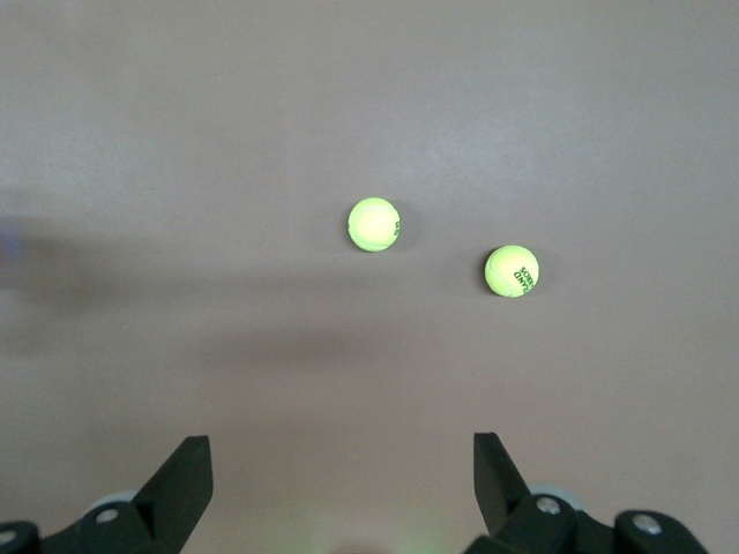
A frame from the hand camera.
Query: Test item: indicate whether the yellow-green tennis ball at column 373, row 218 is located left or right of the gripper. Tell me briefly.
Result: Right, I think.
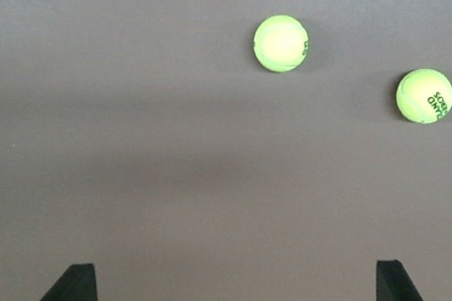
Query: Test item: indicate whether the yellow-green tennis ball at column 280, row 36 is located left or right of the gripper. Tell me briefly.
Result: Right, I think.
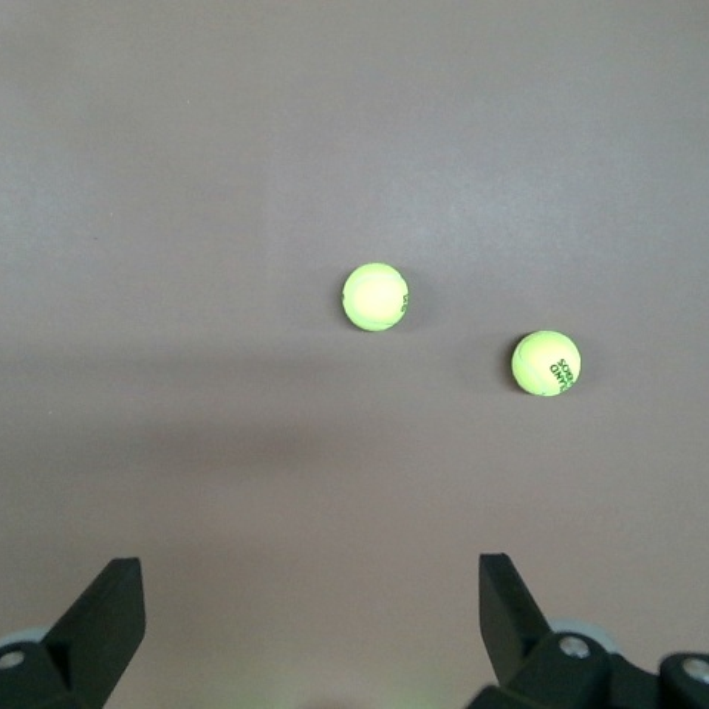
Query: Test item: indicate whether the yellow-green tennis ball at column 377, row 288 is located left or right of the gripper. Tell me briefly.
Result: Right, I think.
